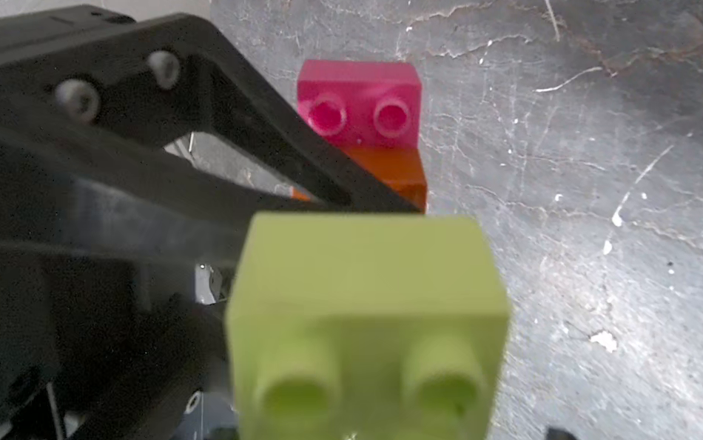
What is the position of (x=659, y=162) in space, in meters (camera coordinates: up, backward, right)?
(0.021, -0.186, 0.123)

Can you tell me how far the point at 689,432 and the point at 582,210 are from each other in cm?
9.0

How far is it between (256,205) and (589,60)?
0.596ft

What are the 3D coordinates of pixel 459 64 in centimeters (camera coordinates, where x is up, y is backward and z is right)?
(8.0, -26.2, 5.9)

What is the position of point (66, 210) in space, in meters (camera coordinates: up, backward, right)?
(0.002, -0.081, -0.043)

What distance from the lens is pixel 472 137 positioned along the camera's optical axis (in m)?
0.262

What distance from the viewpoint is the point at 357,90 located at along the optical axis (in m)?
0.112

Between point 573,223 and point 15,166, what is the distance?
0.681 ft

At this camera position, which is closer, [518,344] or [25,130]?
[25,130]

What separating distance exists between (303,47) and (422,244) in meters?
0.352

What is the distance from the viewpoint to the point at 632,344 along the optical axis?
0.206 meters

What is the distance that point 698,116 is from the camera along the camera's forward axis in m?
0.173

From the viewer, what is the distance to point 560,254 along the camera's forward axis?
22.8 centimetres

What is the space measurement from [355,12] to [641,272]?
233 mm

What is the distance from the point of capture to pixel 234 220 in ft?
0.259

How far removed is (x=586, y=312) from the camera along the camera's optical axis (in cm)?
22.1

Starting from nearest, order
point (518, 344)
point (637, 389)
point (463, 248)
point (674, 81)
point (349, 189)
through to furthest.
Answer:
point (463, 248) < point (349, 189) < point (674, 81) < point (637, 389) < point (518, 344)

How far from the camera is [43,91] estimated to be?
0.280 ft

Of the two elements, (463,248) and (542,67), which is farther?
(542,67)

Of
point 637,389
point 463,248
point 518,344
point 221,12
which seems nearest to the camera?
point 463,248

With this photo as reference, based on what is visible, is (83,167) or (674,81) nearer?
(83,167)

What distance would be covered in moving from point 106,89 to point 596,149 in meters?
0.189

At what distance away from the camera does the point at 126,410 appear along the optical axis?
0.144m
